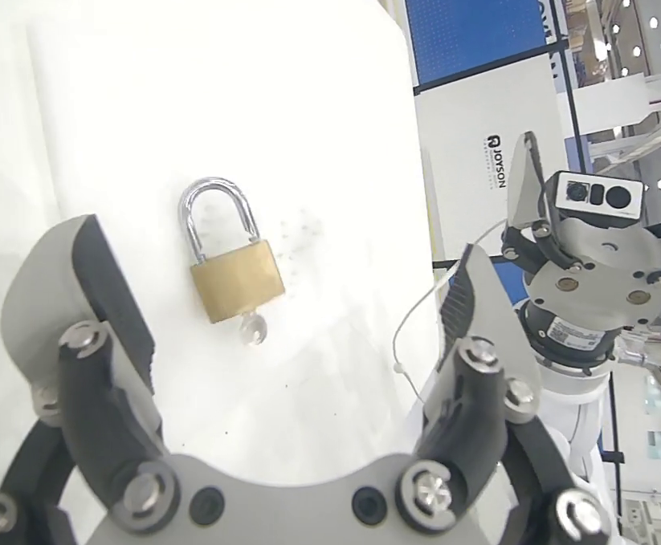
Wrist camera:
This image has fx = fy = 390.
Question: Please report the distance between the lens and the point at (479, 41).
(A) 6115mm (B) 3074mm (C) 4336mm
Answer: (B)

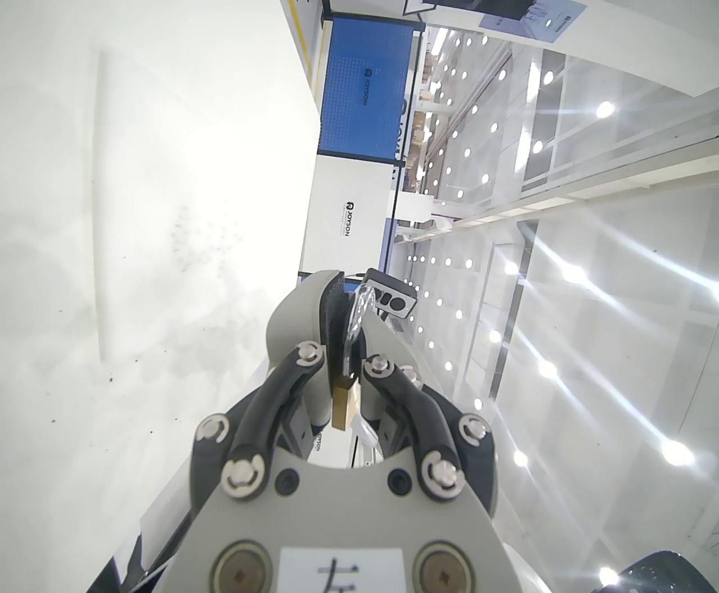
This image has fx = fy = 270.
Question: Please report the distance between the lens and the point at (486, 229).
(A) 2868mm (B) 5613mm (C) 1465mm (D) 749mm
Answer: (B)

